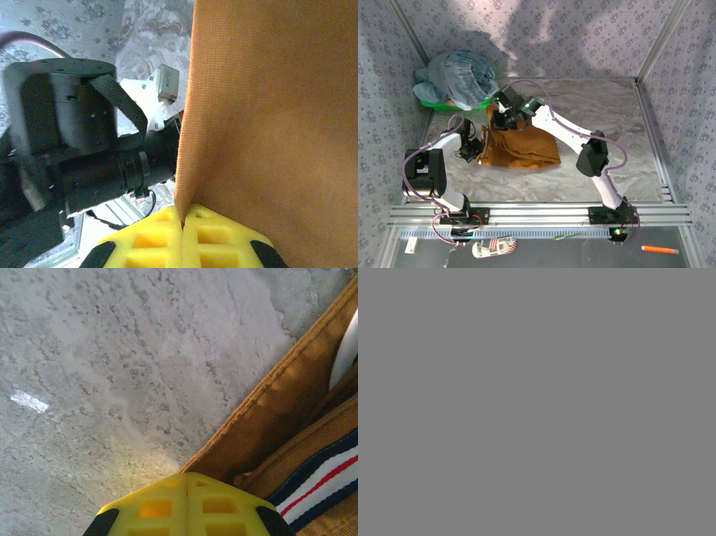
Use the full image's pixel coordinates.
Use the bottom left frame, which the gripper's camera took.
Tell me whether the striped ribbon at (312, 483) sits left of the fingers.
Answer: No
